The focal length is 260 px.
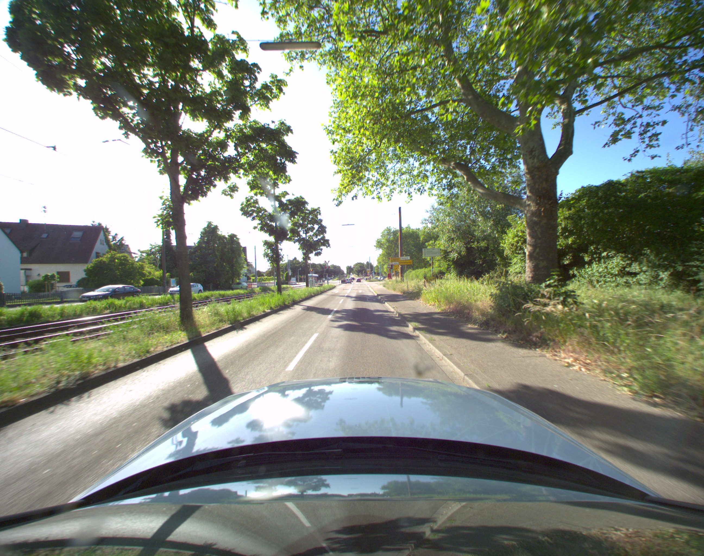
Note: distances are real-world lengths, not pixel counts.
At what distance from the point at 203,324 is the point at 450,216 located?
20458 mm

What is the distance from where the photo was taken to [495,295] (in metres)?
7.33

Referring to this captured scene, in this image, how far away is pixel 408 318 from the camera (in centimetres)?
932

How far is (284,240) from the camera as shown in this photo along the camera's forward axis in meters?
18.4

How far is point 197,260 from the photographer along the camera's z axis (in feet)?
149

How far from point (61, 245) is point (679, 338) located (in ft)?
178

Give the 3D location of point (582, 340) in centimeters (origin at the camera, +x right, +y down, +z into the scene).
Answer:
(366, 102, 427)

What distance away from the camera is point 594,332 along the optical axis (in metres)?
4.41

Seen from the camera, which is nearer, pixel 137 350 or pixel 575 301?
pixel 137 350

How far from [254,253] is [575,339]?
6887 centimetres

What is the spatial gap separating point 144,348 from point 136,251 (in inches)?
3426

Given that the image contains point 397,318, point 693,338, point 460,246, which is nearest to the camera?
point 693,338

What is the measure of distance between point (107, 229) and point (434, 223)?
55.3 metres

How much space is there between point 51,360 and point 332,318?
287 inches

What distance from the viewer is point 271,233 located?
59.7 ft

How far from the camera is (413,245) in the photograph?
7876 centimetres

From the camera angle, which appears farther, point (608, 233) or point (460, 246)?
point (460, 246)

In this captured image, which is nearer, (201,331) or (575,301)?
(575,301)

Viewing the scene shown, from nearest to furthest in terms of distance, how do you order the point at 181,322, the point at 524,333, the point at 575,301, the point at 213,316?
1. the point at 524,333
2. the point at 575,301
3. the point at 181,322
4. the point at 213,316

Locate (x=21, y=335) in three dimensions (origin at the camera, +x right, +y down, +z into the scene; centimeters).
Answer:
(-1172, 203, 919)

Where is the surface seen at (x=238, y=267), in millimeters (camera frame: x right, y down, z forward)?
(-23111, -1644, 51370)

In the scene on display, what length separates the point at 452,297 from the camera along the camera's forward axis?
10450mm

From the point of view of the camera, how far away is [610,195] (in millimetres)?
9556
